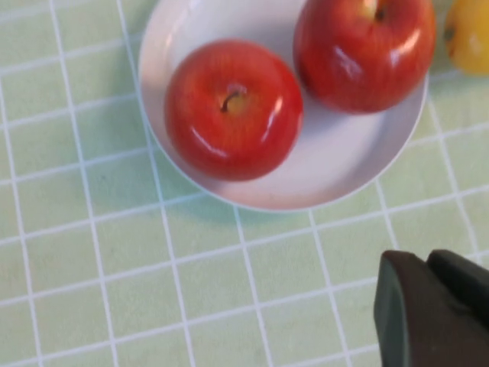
- What would you say the width of the apple near 234,106 is? A rough figure will do.
- Roughly 8 centimeters.
- Give the depth of the apple near 234,106 relative to the camera. A rough figure will do.
- Roughly 24 centimeters from the viewpoint.
